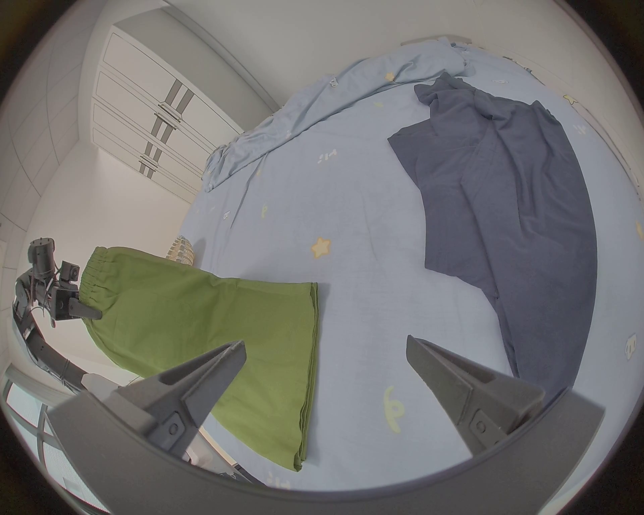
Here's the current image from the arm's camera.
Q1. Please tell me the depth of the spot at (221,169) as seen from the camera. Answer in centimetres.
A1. 83.1

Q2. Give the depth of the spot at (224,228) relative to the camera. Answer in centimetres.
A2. 51.4

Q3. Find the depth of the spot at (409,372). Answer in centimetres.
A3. 14.8

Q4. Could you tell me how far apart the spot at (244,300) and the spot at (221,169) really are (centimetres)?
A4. 89.3

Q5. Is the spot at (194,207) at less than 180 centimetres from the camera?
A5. Yes

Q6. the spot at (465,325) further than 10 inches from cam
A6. No

